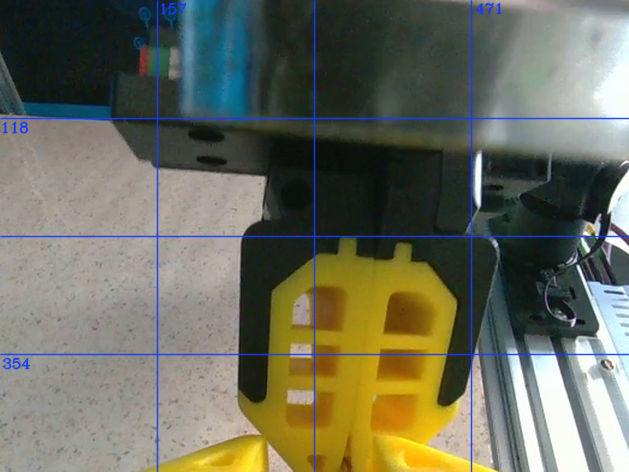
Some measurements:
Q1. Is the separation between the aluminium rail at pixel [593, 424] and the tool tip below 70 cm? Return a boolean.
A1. True

